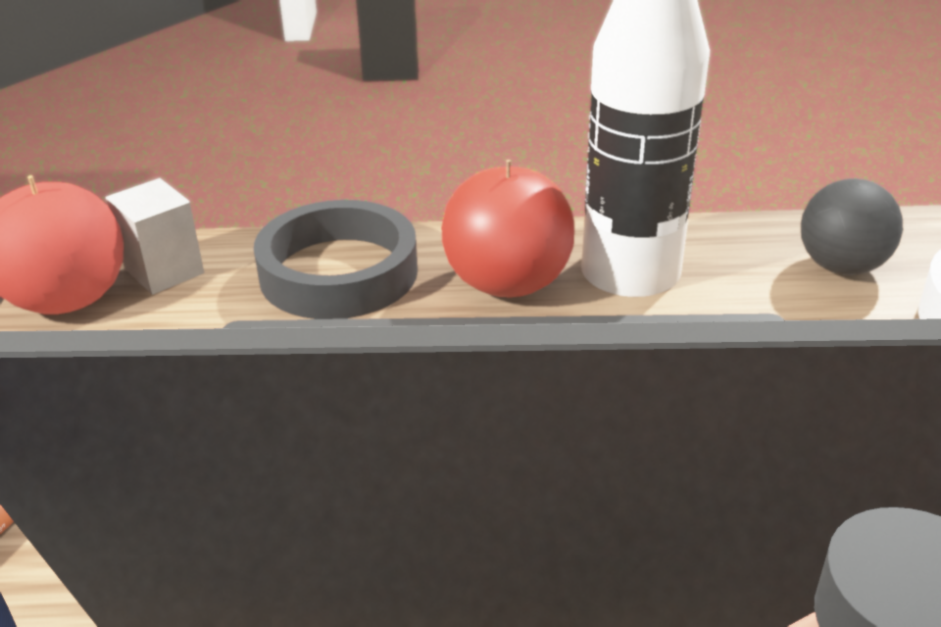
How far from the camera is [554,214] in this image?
54.9 centimetres

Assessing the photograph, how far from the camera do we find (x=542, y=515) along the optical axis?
0.989 feet

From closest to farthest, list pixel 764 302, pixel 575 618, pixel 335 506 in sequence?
pixel 335 506
pixel 575 618
pixel 764 302

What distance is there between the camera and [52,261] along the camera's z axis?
53.7cm

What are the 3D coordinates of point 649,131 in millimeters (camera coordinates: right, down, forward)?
(93, -95, 523)

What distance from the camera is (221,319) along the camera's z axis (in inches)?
22.55

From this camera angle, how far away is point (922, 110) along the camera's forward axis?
2.457 metres

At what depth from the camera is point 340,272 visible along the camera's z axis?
0.610 m

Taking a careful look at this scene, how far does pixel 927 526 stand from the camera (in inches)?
6.96

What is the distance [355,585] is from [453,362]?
13.2 centimetres

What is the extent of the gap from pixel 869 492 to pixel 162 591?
0.758 feet

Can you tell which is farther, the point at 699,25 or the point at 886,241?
the point at 886,241

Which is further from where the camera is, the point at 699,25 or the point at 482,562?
the point at 699,25

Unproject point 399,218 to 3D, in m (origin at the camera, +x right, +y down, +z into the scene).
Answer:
(-0.043, -0.058, 0.614)

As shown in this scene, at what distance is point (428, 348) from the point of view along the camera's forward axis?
23.7 cm

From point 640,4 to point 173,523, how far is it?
339 millimetres

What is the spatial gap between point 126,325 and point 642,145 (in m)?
0.304
